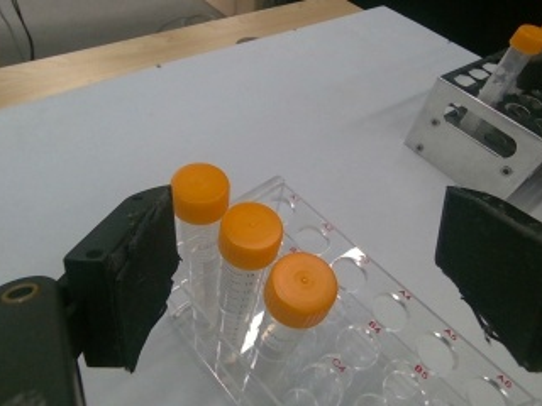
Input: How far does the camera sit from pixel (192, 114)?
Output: Roughly 344 mm.
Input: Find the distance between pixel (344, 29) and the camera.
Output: Around 510 mm.
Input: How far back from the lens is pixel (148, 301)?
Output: Its depth is about 77 mm.
